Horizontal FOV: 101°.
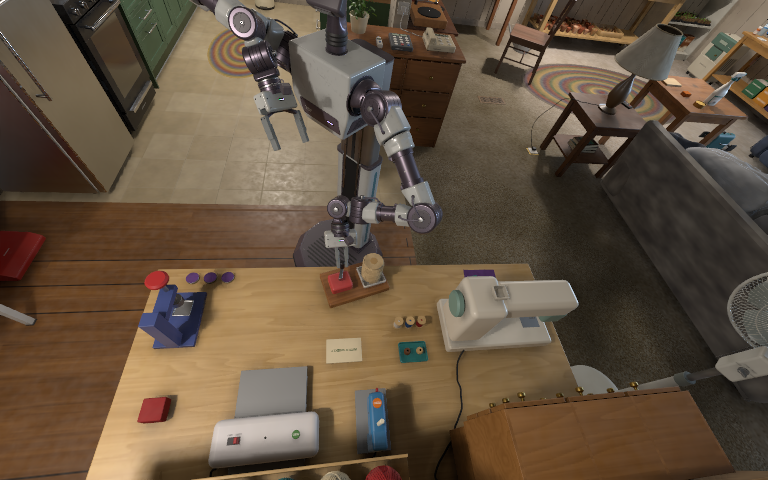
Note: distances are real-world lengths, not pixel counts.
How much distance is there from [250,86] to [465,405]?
133.26 inches

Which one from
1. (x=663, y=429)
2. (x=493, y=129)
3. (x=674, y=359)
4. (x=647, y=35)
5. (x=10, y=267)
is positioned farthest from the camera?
(x=493, y=129)

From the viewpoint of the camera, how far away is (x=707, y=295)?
210.9cm

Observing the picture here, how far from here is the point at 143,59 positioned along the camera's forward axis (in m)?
2.739

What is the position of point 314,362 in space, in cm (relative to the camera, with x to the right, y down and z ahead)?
(-23.1, 40.8, 105.6)

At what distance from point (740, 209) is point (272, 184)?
3100mm

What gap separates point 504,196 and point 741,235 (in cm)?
143.4

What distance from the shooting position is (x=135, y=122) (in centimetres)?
253.1

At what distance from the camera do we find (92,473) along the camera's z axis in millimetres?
825

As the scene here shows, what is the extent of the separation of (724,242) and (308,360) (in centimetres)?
257.4

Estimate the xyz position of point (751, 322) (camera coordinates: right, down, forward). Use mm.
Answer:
(1371, 308, 1184)

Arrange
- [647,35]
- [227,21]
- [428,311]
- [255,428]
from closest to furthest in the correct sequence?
[227,21]
[255,428]
[428,311]
[647,35]

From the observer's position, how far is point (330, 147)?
2.821m

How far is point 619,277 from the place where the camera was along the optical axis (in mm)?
2430

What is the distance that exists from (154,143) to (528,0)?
5290 millimetres

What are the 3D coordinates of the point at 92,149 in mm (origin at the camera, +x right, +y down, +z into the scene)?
(-1864, -579, 2029)

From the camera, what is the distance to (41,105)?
1.669m

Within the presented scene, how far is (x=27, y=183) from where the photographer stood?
80.22 inches

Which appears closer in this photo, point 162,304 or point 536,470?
point 536,470

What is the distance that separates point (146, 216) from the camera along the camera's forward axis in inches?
84.95

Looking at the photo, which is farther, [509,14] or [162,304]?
[509,14]

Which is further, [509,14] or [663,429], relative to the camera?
[509,14]

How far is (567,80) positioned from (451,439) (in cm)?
483.5
